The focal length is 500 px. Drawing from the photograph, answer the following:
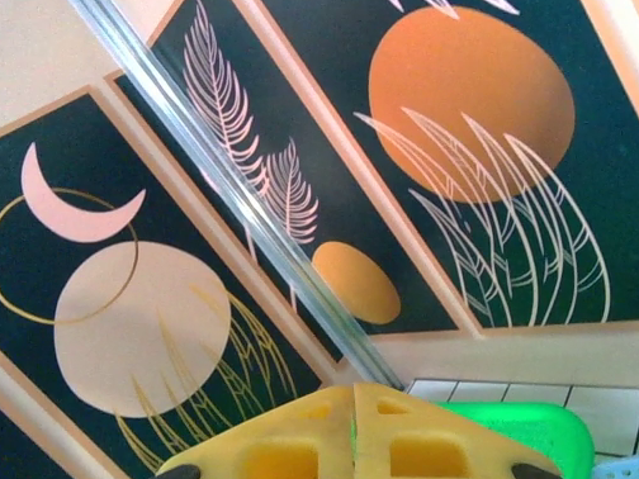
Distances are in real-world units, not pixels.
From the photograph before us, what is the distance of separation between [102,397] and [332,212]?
1.354 feet

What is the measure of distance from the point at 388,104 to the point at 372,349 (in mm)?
512

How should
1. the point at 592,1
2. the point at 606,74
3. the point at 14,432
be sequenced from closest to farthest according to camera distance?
the point at 592,1
the point at 606,74
the point at 14,432

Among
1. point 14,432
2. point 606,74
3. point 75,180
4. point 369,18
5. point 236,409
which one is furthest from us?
point 236,409

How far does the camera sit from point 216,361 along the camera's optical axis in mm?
797

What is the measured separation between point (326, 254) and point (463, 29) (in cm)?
45.6

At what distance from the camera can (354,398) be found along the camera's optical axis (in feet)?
0.27

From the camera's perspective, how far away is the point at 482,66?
48.0 cm

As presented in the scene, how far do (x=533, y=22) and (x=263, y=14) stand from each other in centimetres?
32.5

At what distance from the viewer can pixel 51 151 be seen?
2.326ft

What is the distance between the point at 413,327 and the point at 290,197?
0.29 m

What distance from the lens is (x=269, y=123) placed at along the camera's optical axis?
0.72 m

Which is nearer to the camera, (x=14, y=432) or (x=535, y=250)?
(x=535, y=250)

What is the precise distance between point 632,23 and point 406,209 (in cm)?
34.2

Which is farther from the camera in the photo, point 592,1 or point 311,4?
point 311,4

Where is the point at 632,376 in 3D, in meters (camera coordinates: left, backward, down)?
(-0.391, -0.609, 0.172)

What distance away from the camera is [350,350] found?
931mm

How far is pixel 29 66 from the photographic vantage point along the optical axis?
0.71 m

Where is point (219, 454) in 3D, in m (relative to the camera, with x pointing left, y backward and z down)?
(0.013, -0.068, 0.029)

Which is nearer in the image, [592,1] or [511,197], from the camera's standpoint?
[592,1]

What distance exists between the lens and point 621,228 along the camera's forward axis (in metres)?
0.50

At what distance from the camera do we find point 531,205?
21.49 inches

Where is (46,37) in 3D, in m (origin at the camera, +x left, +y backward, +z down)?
(0.395, -0.728, -0.293)
